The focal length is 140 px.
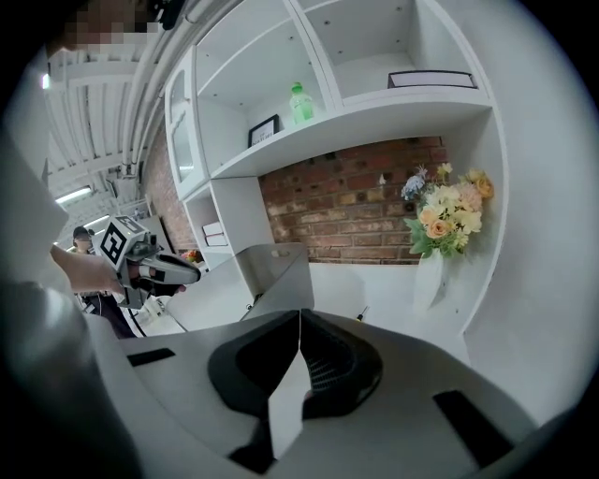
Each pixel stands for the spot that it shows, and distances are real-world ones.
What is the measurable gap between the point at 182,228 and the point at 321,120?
1.861 meters

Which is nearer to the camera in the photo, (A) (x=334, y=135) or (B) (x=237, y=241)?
(A) (x=334, y=135)

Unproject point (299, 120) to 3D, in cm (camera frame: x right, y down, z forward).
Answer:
(-0.2, -34.1, 32.5)

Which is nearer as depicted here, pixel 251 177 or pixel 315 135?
pixel 315 135

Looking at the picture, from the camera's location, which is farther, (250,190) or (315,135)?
(250,190)

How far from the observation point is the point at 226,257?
71.7cm

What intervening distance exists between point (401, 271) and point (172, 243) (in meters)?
2.856

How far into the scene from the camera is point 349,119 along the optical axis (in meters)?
0.201

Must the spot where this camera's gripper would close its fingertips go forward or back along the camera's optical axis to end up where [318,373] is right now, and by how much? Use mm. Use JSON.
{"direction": "back", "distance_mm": 30}

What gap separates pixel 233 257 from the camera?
464 millimetres

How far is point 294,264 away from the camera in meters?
0.328

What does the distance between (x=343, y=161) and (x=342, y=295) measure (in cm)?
49.6

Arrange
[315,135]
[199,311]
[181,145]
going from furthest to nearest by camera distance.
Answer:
[181,145] → [199,311] → [315,135]

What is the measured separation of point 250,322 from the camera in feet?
0.268

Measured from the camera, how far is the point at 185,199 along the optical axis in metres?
0.515

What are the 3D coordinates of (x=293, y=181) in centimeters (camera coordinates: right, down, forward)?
(-2.8, -26.5, 59.5)

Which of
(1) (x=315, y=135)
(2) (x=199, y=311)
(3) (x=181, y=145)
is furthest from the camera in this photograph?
(3) (x=181, y=145)

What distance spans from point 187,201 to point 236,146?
31.9 cm

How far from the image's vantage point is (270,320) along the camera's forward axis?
86 mm

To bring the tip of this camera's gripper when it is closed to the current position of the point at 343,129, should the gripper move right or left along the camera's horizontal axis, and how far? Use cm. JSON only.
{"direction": "right", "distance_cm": 10.0}

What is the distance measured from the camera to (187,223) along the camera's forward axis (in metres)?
1.283

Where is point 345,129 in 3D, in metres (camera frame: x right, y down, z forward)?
(0.098, -0.241, 0.249)

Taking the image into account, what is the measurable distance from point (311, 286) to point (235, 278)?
262 mm

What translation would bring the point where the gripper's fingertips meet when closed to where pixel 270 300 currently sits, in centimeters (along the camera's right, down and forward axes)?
(-4.6, 5.5, 14.1)

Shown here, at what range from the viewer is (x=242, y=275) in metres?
0.493

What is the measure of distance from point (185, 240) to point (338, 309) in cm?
188.6

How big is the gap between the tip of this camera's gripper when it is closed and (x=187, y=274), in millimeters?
210
